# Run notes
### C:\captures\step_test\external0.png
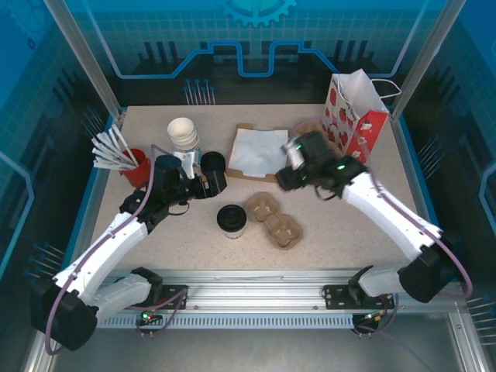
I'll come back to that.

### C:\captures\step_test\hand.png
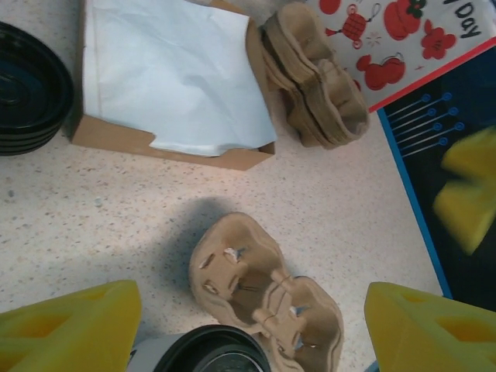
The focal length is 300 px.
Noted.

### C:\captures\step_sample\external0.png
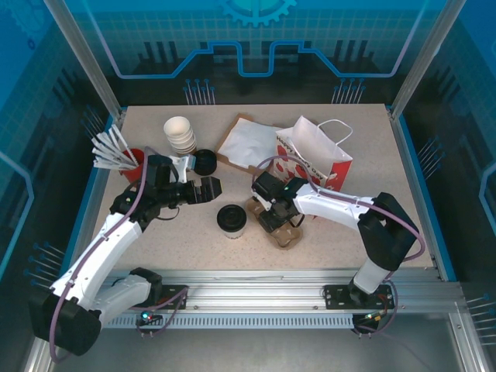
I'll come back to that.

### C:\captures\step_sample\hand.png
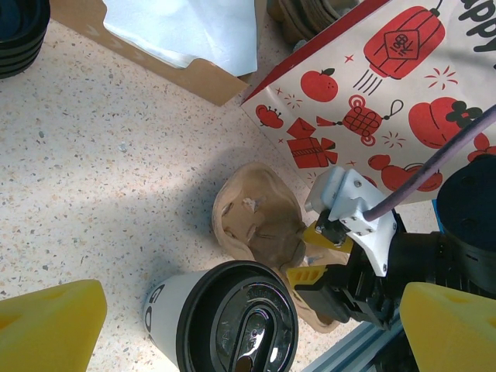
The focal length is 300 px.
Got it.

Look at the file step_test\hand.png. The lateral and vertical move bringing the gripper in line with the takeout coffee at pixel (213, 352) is 2.2 centimeters left and 9.0 centimeters down.
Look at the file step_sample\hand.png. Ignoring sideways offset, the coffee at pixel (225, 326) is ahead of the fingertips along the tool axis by 5.0 centimeters.
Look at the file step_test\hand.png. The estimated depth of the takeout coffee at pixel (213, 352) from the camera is 17.2 centimeters.
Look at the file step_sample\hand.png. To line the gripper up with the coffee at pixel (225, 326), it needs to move 1.5 centimeters left.
